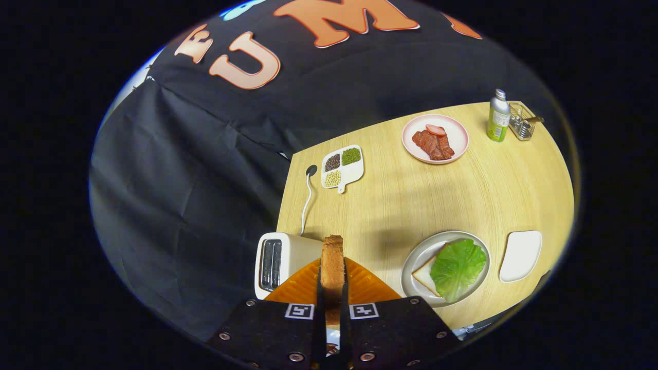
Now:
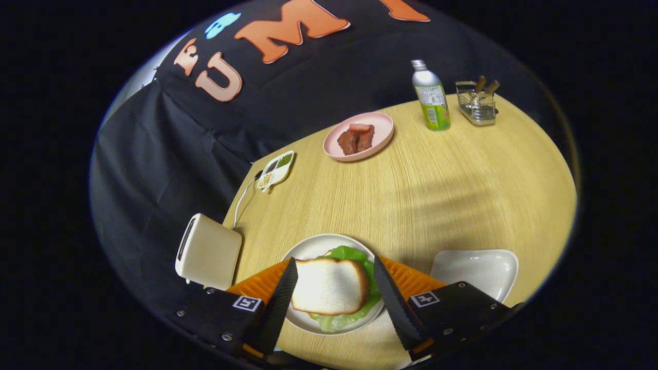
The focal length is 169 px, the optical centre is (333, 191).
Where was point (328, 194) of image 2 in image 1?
[424, 195]
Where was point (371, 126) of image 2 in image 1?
[444, 130]
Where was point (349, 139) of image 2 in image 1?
[433, 142]
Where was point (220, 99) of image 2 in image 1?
[246, 87]
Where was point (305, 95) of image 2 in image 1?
[359, 86]
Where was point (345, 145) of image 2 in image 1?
[430, 148]
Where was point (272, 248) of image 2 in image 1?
[375, 252]
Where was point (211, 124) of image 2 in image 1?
[230, 116]
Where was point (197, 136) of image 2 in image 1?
[214, 131]
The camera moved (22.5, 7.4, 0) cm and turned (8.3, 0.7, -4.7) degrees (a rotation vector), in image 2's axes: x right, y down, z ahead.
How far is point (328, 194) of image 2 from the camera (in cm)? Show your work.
Match in image 1: (424, 195)
Lens distortion: too large to triangulate
Estimated depth ≈ 36.4 cm
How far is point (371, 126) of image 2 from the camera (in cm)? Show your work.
Match in image 1: (444, 130)
Lens distortion: too large to triangulate
Estimated depth ≈ 41.4 cm
